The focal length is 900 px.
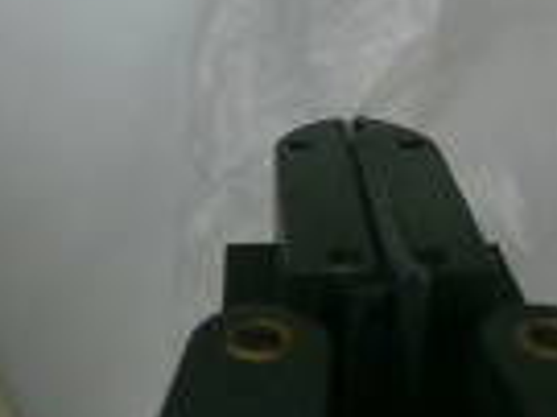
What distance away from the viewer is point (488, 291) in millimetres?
75

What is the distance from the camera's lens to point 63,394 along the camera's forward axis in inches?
6.93

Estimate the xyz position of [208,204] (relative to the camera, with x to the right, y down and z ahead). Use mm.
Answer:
(-14, -1, 182)

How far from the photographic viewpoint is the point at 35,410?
17.6 cm

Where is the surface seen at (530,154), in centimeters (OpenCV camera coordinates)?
(4.8, -1.0, 17.0)

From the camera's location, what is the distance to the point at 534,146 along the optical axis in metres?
0.170

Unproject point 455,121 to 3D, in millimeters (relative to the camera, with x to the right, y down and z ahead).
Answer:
(35, -17, 175)

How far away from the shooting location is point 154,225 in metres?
0.184

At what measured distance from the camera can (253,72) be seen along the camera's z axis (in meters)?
0.190

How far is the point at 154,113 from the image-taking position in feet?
0.632

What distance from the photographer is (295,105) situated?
0.185 meters

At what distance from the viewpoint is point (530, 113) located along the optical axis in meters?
0.172
